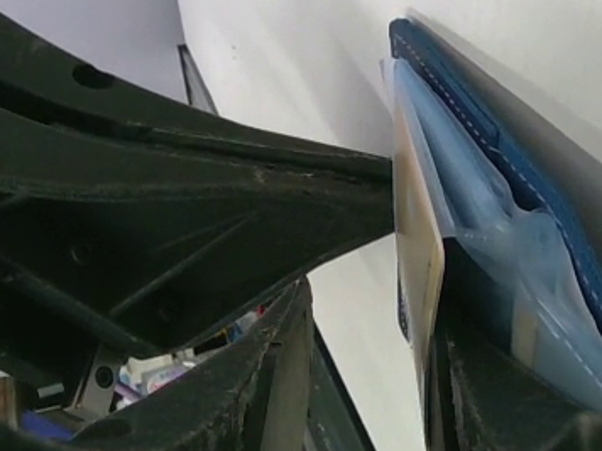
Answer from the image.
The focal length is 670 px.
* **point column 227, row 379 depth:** 94 millimeters
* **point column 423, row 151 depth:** 127 millimeters
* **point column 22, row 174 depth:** 142 millimeters
